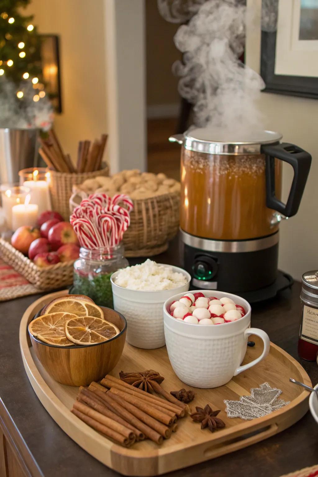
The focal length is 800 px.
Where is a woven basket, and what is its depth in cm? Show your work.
Location: (147, 224)
Opposite edges: (69, 211), (178, 227)
Size in the image = √((178 - 69)² + (227 - 211)²) = 110 px
Real size ≈ 20.3 cm
Depth = focal length × real size / size in the image = 800 × 20.3 / 110 = 147.6 cm
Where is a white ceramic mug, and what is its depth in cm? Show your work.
Location: (210, 345)
Opposite edges: (167, 349), (268, 340)
Size in the image = √((268 - 167)² + (349 - 340)²) = 101 px
Real size ≈ 13.0 cm
Depth = focal length × real size / size in the image = 800 × 13.0 / 101 = 103.0 cm
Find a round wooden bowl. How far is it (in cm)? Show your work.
Location: (83, 355)
Opposite edges: (45, 368), (124, 339)
Size in the image = √((124 - 45)² + (368 - 339)²) = 84 px
Real size ≈ 11.0 cm
Depth = focal length × real size / size in the image = 800 × 11.0 / 84 = 104.8 cm
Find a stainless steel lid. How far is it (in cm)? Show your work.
Location: (225, 140)
Opposite edges: (169, 140), (279, 140)
Size in the image = 279 - 169 = 110 px
Real size ≈ 16.7 cm
Depth = focal length × real size / size in the image = 800 × 16.7 / 110 = 121.5 cm
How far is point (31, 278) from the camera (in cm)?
137.5
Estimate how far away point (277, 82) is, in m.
1.377
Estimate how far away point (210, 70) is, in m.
1.355
